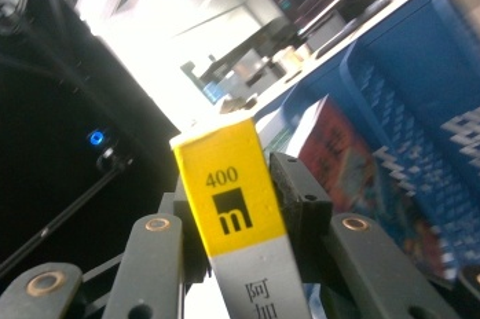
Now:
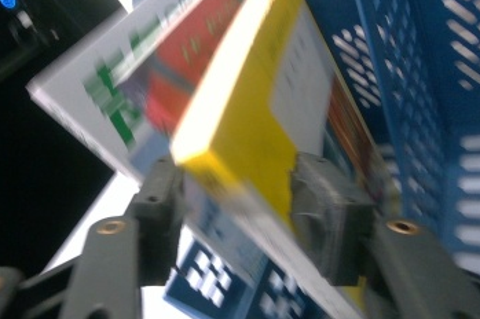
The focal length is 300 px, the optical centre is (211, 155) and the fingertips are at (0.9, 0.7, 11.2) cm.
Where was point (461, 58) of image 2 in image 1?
[471, 156]
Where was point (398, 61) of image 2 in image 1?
[422, 165]
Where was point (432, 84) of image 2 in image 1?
[460, 176]
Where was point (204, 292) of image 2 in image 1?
out of view
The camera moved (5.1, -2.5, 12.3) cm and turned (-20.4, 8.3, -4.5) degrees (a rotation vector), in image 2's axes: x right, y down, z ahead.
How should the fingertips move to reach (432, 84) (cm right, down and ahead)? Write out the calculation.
Match in image 1: (460, 176)
Lens distortion: small
With the camera's turn undone = (460, 176) rotated by (20.4, -8.3, 4.5) degrees = (401, 87)
Shift in x = 401 − 432 = -31 px
Pixels from centre = 401 − 211 = 190 px
Depth = (focal length × move right − pixels from centre × move ahead) / shift = (300 × 5.1 − 190 × 12.3) / (-31) = (1530 − 2337) / (-31) = -807 / (-31) = 26.0 cm
Right of the camera ≈ 19.4 cm
Down from the camera ≈ -6.3 cm
From the fingertips = (right, down, depth) − fingertips = (19.4, -6.3, 26.0) − (0.9, 0.7, 11.2) = (18.5, -7.0, 14.8) cm
Is that point where the fingertips would close? no
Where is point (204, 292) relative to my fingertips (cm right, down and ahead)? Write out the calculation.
Match in image 1: out of view, so can't triangulate
Depth ≈ 27.7 cm
Right of the camera = (x − centre x) × depth / focal length = (204 − 211) × 27.7 / 300 = -0.6 cm
Down from the camera = (y − centre y) × depth / focal length = (292 − 155) × 27.7 / 300 = 12.6 cm
From the fingertips = (right, down, depth) − fingertips = (-0.6, 12.6, 27.7) − (0.9, 0.7, 11.2) = (-1.5, 11.9, 16.5) cm
Is that point where the fingertips would close? no
